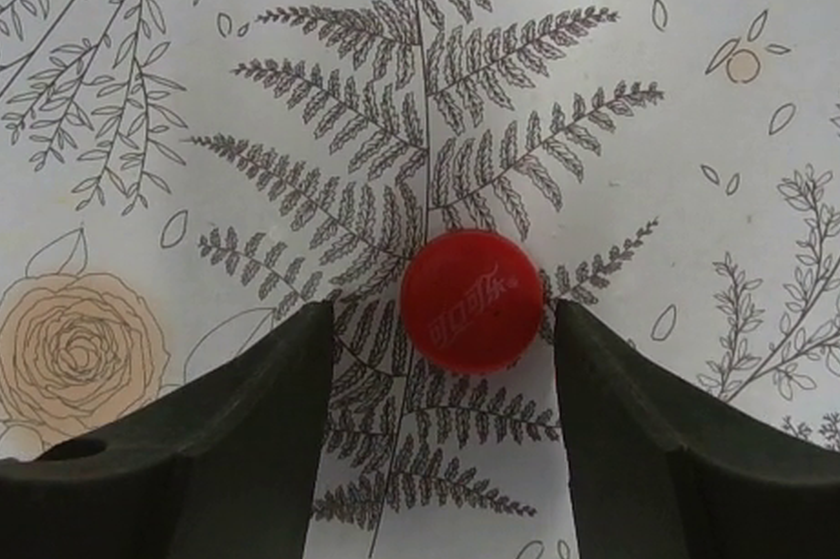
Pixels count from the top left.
Prompt: From where this photo was taken, how far away is the red cap at pixel (471, 292)? Answer in a sentence.
Response: In camera coordinates, the red cap at pixel (471, 292) has a depth of 0.145 m.

Prompt: Let's figure out how wide the red cap at pixel (471, 292) is. Answer in a sentence.
Response: To grasp the red cap at pixel (471, 292), the gripper must open about 0.029 m.

